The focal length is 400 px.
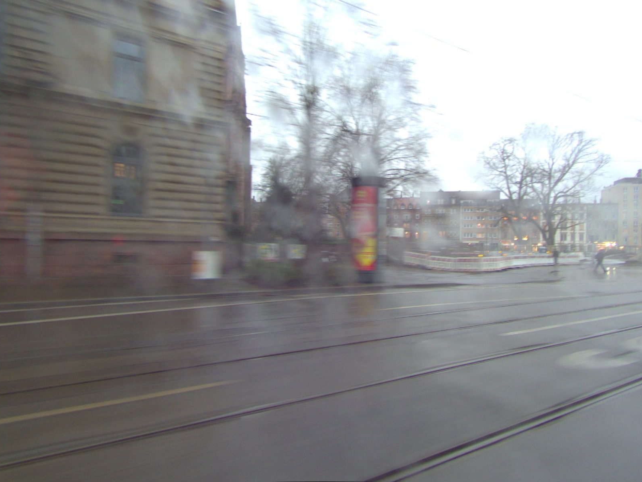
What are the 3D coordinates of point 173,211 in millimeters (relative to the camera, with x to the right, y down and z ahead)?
(-6604, -1275, 17793)

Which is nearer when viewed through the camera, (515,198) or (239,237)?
(239,237)

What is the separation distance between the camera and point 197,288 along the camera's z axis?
13.2 metres

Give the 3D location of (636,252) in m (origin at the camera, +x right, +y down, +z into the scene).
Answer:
(36.95, 1.25, 45.82)

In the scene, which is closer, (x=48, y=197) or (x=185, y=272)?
(x=48, y=197)

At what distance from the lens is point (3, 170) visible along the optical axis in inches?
582

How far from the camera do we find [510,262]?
110ft

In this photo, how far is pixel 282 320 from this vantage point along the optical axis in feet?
45.6

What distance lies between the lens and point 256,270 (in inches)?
604

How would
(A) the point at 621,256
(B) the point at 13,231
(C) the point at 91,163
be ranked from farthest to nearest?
1. (A) the point at 621,256
2. (C) the point at 91,163
3. (B) the point at 13,231

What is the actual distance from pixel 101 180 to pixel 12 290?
5.61m

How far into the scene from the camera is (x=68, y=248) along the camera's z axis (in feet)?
51.3

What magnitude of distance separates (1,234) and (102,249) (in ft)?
10.7

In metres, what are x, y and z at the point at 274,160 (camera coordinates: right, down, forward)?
(-2.89, -4.76, 24.61)

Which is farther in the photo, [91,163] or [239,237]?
[239,237]

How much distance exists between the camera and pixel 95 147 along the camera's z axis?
16232mm

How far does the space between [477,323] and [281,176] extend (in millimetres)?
19250

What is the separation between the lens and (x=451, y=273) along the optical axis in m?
30.4

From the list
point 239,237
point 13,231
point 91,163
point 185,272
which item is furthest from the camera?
point 239,237

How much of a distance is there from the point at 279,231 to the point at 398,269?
11.8 metres

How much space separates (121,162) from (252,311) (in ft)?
27.8

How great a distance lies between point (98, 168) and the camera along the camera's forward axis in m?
16.3

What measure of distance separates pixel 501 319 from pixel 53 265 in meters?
15.8
